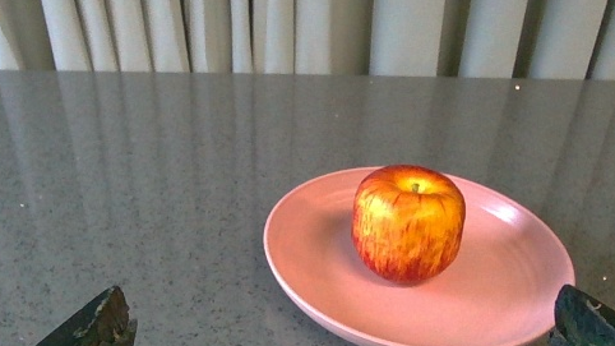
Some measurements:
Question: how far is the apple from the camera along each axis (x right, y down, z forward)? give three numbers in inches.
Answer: (2.8, 0.5, 11.6)

